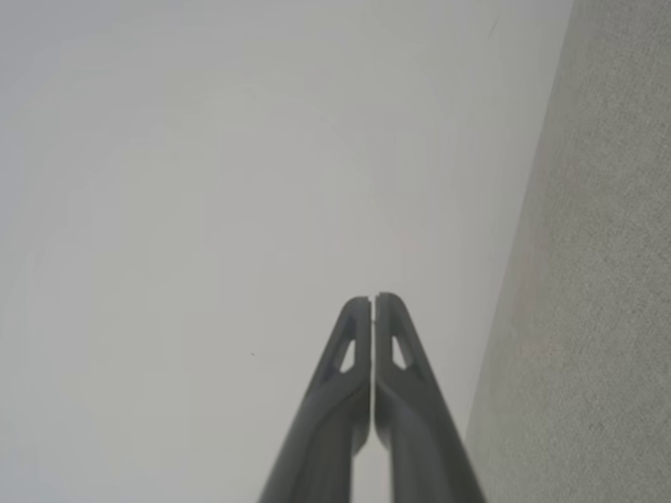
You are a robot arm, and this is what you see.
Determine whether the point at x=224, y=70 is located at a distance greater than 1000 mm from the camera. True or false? false
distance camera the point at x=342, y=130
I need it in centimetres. 51.0
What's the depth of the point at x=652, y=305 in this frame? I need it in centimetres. 20.6
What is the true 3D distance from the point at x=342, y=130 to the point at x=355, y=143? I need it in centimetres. 1.9
